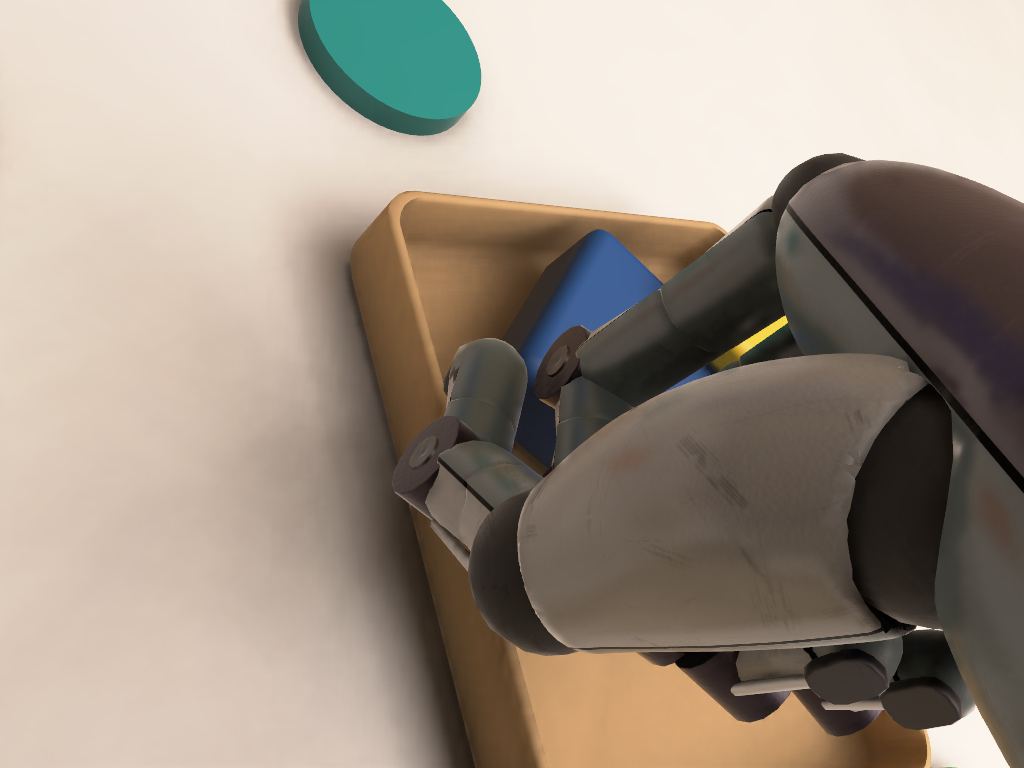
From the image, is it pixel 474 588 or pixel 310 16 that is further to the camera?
pixel 310 16

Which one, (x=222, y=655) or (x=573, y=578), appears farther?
(x=222, y=655)

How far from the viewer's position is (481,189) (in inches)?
10.59

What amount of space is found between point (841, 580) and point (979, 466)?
1.6 cm

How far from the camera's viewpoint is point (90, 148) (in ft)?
0.658

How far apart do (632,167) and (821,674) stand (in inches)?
8.99

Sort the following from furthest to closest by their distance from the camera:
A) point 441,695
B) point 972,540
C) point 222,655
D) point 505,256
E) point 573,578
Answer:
point 505,256 > point 441,695 > point 222,655 > point 573,578 > point 972,540

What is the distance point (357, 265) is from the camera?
0.725 ft

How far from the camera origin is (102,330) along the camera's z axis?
0.186 m

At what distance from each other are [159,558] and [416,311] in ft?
0.242

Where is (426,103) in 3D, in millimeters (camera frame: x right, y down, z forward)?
(-24, -80, 258)

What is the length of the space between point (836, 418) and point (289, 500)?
0.139m

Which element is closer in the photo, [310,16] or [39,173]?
[39,173]

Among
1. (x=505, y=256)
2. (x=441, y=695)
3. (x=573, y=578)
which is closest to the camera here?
(x=573, y=578)

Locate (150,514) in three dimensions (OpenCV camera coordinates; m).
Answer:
(-0.071, 0.026, 0.177)

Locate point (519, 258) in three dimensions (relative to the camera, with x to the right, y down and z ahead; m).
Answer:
(0.002, -0.036, 0.260)

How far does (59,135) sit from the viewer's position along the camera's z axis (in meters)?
0.198

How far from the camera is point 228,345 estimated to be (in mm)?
201

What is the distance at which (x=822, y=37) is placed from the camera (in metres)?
0.461

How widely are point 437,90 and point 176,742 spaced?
18.4cm

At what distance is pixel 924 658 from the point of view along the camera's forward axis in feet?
0.405

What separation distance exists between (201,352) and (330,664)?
0.237 ft

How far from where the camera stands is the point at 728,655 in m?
0.136
